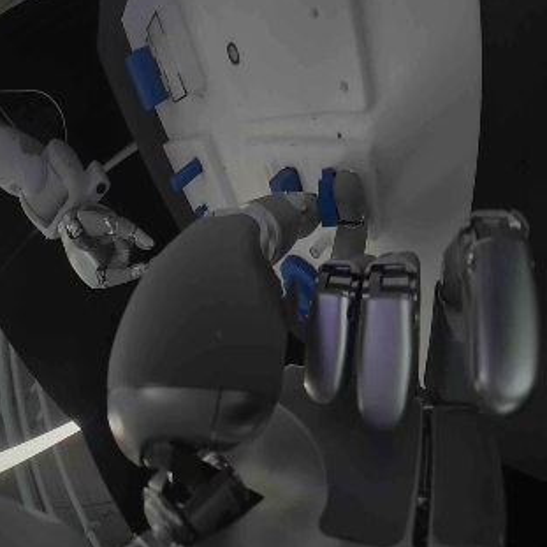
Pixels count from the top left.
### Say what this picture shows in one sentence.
It shows a close view of a robot hand working over a light-coloured surface, with a second robot arm off to the side.

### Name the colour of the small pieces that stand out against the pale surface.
Blue

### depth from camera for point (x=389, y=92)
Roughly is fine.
0.08 meters.

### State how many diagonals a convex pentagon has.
A convex pentagon has five diagonals.

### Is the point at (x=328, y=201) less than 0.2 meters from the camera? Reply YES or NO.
YES.

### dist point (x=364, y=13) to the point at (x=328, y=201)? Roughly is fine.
0.08 meters.

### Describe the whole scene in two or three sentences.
A metallic robot hand fills the foreground, reaching over a pale surface with several blue pieces on it. Another robot arm with a jointed hand is visible on the left. The surroundings are mostly dark, with a bright strip of light at the lower left.

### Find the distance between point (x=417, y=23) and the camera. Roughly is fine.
0.06 meters.

